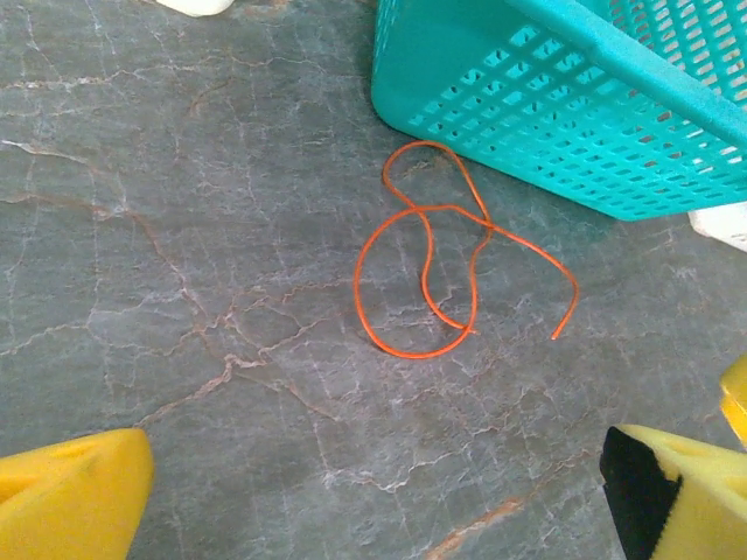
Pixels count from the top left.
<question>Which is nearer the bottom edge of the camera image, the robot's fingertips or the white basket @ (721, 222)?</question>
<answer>the robot's fingertips</answer>
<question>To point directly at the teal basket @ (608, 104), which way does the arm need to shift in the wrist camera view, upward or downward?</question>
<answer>up</answer>
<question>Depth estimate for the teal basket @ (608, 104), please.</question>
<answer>about 17.6 centimeters</answer>
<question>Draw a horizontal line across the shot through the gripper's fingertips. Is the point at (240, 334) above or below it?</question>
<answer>above</answer>
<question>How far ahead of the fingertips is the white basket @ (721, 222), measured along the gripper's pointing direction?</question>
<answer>about 24.1 centimeters</answer>
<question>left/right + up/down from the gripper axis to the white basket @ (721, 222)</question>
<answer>24.4 centimeters right; 3.0 centimeters down</answer>
